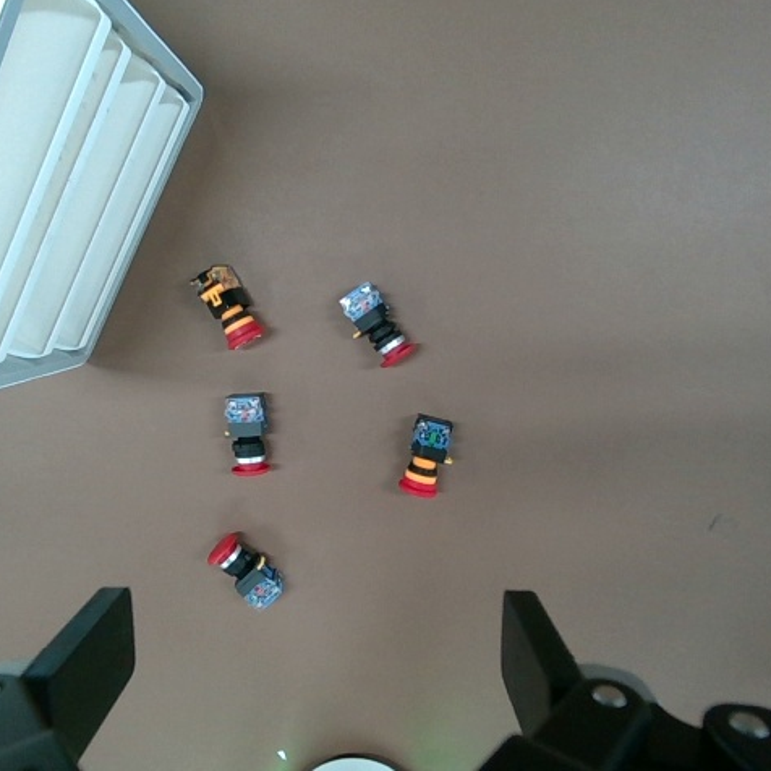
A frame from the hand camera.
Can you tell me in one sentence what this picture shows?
Five small dark devices with red round ends lie on a plain brownish-grey surface near a white slotted rack, with black gripper fingers at the bottom edge.

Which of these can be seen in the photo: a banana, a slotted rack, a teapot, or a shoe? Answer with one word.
Rack

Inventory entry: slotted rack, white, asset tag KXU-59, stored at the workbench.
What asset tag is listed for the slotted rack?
The slotted rack's asset tag is KXU-59.

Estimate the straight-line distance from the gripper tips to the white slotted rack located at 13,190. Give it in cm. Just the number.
35.1

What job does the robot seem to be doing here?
Possibly placing small devices into a rack

